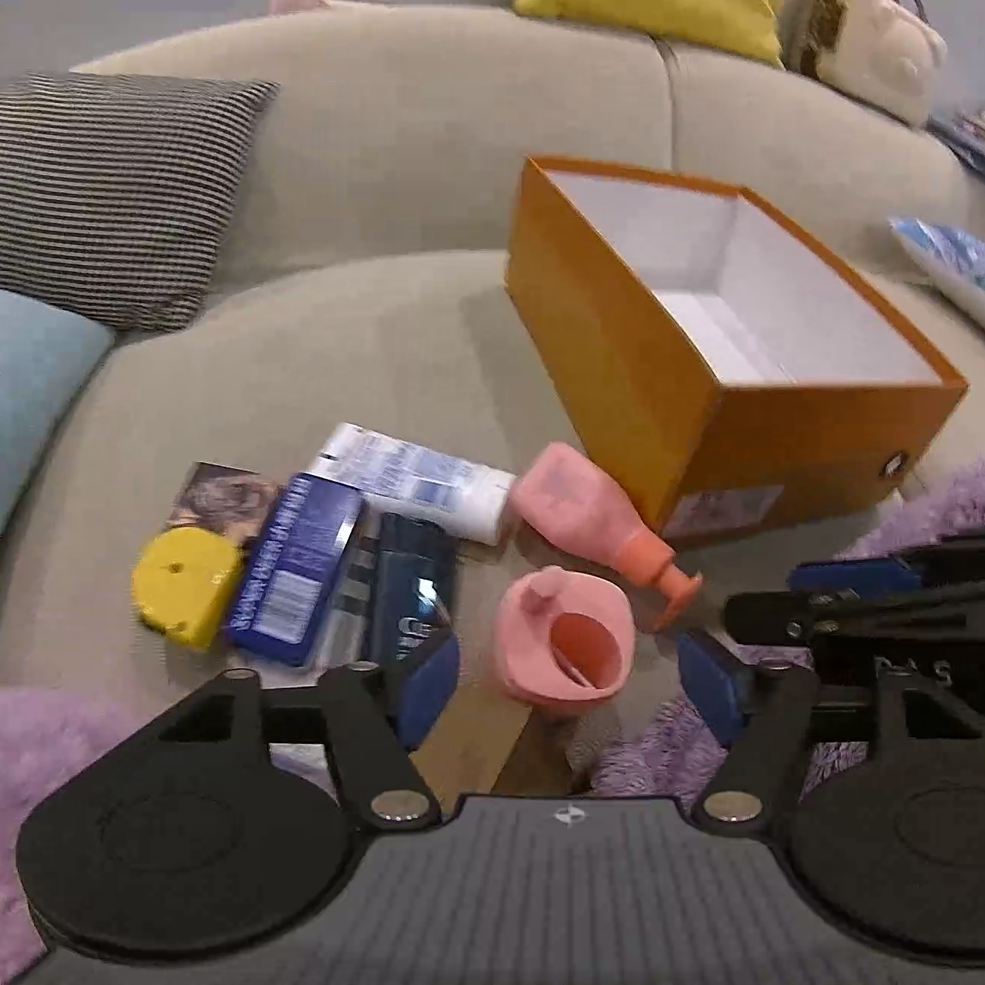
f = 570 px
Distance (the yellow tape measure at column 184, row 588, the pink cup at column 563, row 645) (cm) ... 16.6
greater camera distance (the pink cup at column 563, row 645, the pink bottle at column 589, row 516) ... pink bottle
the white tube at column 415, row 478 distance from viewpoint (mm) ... 283
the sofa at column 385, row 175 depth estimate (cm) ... 47.9
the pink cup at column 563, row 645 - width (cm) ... 5.2
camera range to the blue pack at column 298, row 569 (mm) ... 230
